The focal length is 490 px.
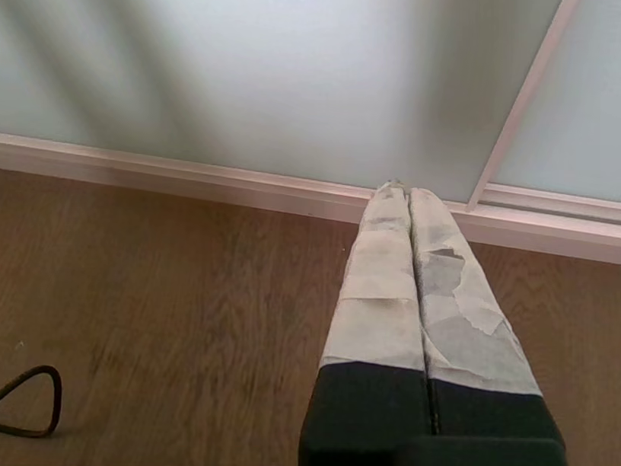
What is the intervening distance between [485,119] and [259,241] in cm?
37.1

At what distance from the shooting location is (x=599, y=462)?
1.909 feet

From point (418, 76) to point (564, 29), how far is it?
146 millimetres

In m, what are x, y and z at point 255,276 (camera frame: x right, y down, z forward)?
(-0.078, 0.063, 0.720)

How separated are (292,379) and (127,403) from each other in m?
0.217

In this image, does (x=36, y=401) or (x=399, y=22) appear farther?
(x=36, y=401)

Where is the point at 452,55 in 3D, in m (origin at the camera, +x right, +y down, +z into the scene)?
(0.140, -0.174, 0.466)

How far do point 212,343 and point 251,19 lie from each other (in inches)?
16.57

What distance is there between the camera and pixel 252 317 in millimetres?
697

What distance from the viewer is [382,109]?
55.7 centimetres

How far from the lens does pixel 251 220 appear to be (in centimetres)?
75.6

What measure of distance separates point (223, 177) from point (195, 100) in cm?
14.4

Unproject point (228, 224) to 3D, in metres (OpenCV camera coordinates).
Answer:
(-0.122, -0.013, 0.757)

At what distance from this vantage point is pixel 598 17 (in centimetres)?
39.2

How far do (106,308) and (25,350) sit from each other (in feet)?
0.376

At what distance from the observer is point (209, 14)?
48.4 centimetres

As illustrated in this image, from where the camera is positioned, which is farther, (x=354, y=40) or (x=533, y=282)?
(x=533, y=282)

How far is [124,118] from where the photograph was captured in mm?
676

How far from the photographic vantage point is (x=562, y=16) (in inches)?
15.61

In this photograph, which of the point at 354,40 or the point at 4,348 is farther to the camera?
the point at 4,348

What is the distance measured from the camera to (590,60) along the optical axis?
0.436 meters
